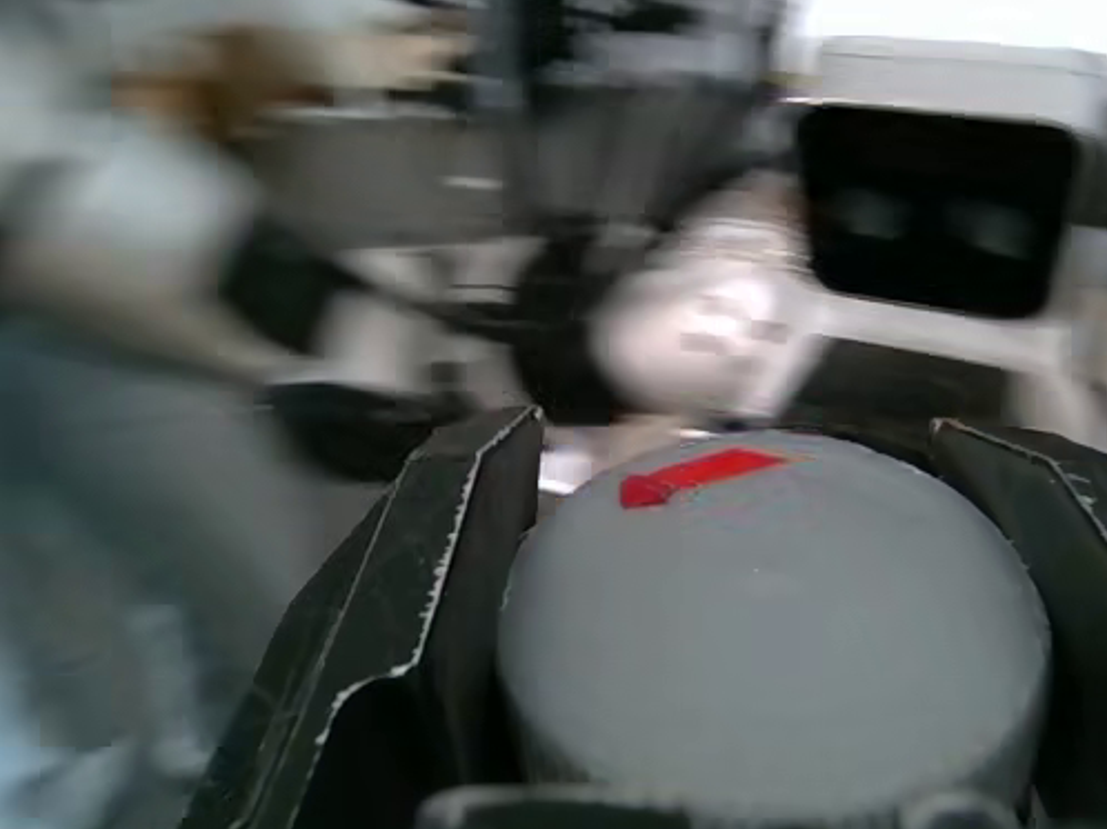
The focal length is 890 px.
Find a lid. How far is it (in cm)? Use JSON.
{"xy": [774, 623], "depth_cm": 7.1}
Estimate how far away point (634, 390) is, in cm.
25.8
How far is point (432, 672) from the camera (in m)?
0.060
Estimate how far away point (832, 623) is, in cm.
7.1
